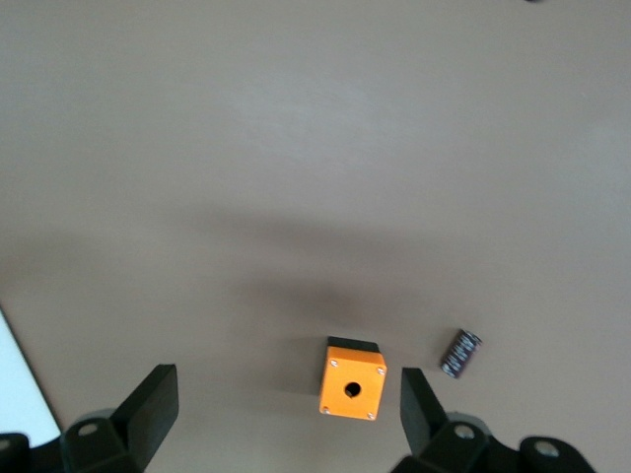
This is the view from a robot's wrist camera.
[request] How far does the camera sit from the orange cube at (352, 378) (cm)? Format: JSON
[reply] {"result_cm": 47.4}
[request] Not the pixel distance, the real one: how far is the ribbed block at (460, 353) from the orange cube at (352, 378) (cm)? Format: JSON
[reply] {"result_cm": 15.5}
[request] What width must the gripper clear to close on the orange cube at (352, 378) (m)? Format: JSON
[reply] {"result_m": 0.076}
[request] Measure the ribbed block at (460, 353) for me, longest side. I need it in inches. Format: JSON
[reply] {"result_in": 2.5}
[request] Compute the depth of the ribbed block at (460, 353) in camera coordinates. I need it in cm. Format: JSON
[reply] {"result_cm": 51.1}
